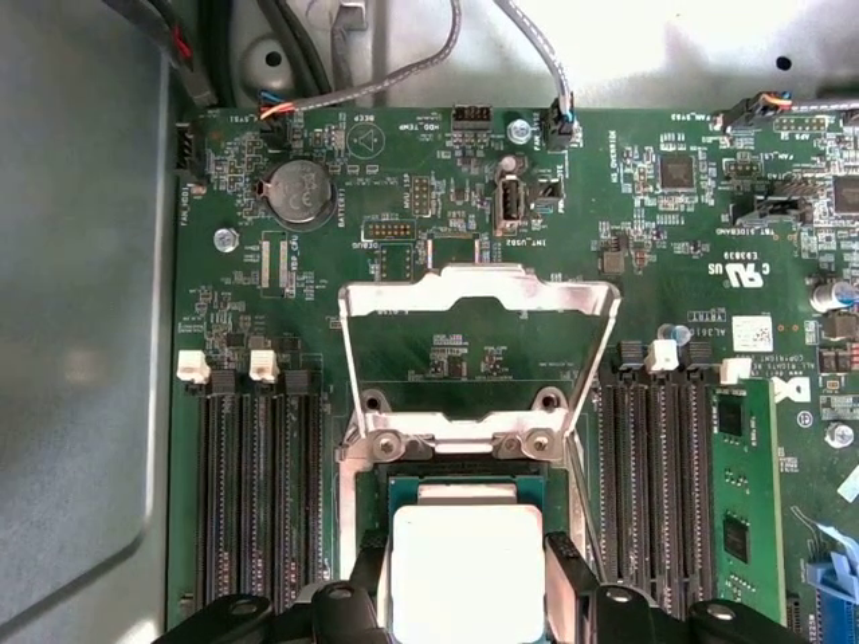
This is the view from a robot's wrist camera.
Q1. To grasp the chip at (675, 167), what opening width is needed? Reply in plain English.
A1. The true width of the chip at (675, 167) is 0.011 metres.

